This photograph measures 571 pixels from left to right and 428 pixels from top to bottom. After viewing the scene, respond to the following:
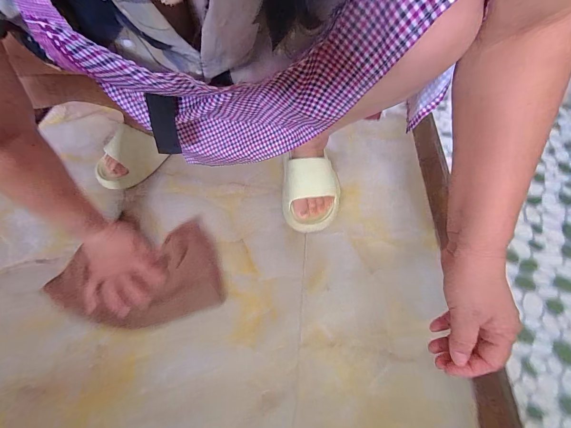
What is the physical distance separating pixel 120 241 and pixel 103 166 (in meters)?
0.207

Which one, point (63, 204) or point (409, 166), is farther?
point (409, 166)

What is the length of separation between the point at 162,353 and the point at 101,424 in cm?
10.5

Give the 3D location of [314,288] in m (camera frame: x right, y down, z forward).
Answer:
(0.048, 0.126, 0.466)

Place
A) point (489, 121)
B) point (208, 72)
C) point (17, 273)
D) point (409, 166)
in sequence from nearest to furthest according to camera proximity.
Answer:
point (208, 72), point (489, 121), point (17, 273), point (409, 166)

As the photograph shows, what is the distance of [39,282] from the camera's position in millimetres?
475

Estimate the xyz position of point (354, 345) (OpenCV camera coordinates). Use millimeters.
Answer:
(104, 198, 421)

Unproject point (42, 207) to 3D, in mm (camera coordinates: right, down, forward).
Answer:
(-295, -8, 338)

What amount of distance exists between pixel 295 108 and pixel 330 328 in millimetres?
329

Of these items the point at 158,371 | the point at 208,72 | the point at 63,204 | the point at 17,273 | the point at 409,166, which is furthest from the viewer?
the point at 409,166

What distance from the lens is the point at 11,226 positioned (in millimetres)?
523

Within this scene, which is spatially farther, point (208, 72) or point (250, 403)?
point (250, 403)

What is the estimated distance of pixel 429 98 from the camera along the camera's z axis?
0.945ft

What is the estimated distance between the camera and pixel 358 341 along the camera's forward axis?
423mm

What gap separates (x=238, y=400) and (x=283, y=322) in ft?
0.388

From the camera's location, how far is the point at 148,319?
17.12 inches

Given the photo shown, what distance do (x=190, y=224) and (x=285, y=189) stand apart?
0.192 metres

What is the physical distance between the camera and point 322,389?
389 millimetres

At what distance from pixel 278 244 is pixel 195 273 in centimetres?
15.2

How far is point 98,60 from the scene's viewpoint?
0.619 feet

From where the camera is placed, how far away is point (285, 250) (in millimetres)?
505

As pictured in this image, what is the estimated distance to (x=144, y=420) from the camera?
1.222 feet

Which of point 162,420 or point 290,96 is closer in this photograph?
point 290,96
